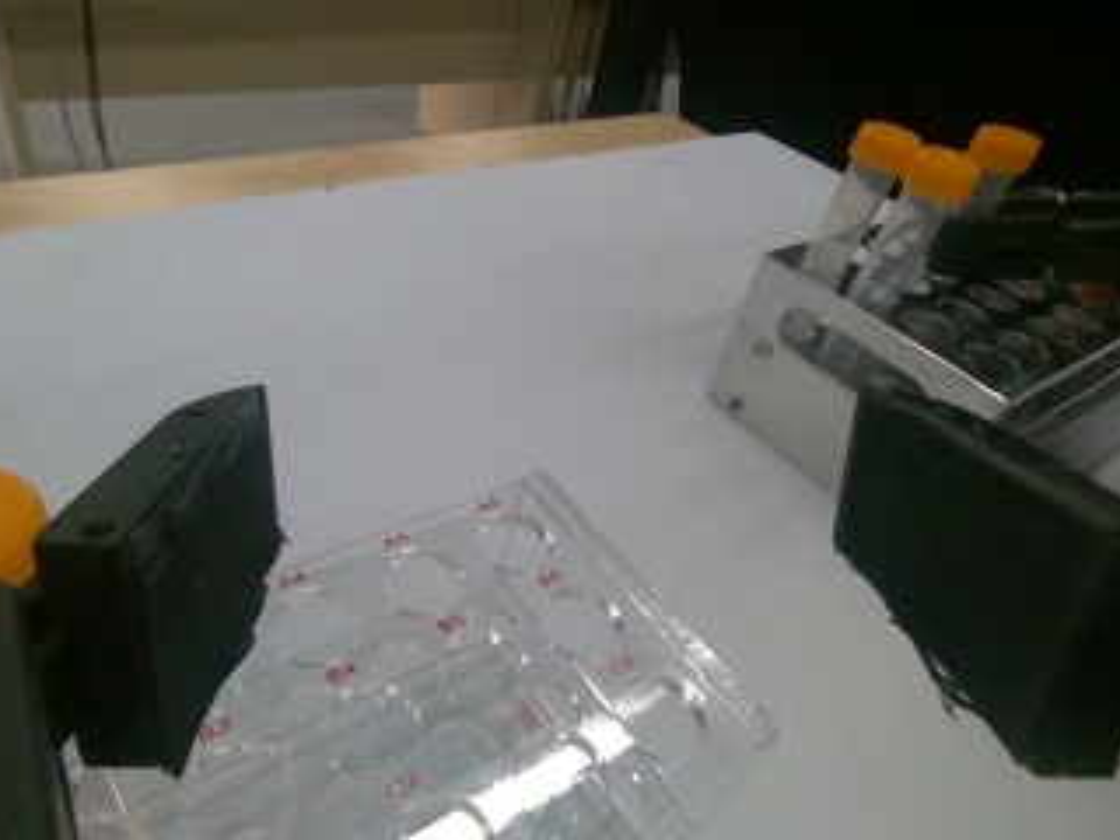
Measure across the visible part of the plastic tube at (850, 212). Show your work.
Physical size ≈ 5.9 cm
Opposite edges: (817, 281), (893, 128)
Size in pixels = √((893 − 817)² + (281 − 128)²) = 171 px
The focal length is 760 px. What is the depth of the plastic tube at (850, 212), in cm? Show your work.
Depth = focal length × physical size ÷ size in pixels = 760 × 5.9 ÷ 171 = 26.2 cm
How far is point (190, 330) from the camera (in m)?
0.330
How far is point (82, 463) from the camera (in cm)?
26.4
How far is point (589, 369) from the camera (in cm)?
35.1
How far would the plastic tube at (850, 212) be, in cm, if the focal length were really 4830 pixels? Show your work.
Depth = focal length × physical size ÷ size in pixels = 4830 × 5.9 ÷ 171 = 166.6 cm
